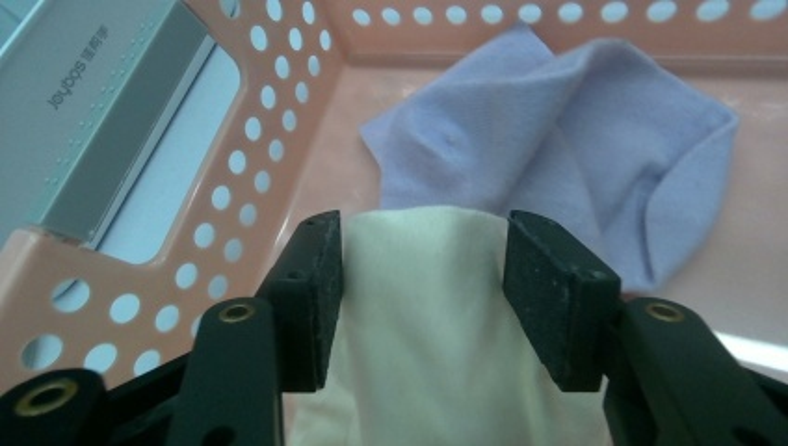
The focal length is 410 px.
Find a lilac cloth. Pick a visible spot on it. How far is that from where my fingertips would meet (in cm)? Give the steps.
Where the fingertips would meet: pixel (424, 246), depth ~ 11.2 cm
Lilac cloth: pixel (573, 136), depth ~ 13.2 cm
Ahead = object depth - fingertip depth = 13.2 - 11.2 = 2.0 cm
Right of the fingertips ~ 5.0 cm
Down from the fingertips ~ -3.5 cm
Straight-line distance = sqrt(ahead**2 + right**2 + down**2) = sqrt(2.0**2 + 5.0**2 + (-3.5)**2) = 6.4 cm
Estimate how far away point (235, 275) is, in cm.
15.6
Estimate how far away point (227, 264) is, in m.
0.15
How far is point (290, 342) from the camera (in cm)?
7.3
